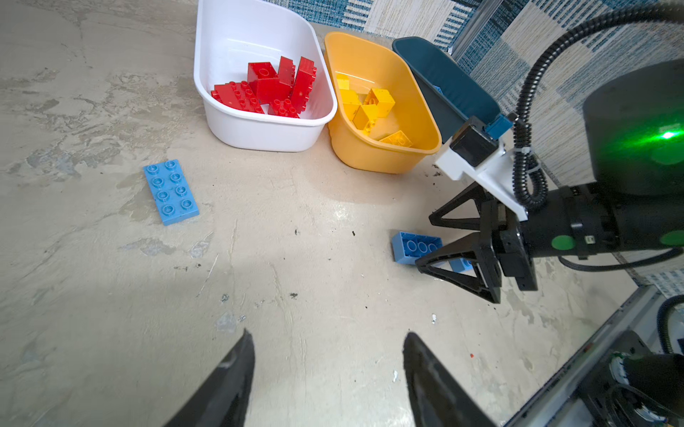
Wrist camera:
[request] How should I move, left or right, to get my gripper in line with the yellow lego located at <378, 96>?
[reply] Right
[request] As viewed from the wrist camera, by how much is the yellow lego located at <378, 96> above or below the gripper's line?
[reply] 6.1 cm up
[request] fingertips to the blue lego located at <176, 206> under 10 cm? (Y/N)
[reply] N
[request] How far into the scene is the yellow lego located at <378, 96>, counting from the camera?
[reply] Approx. 41.1 cm
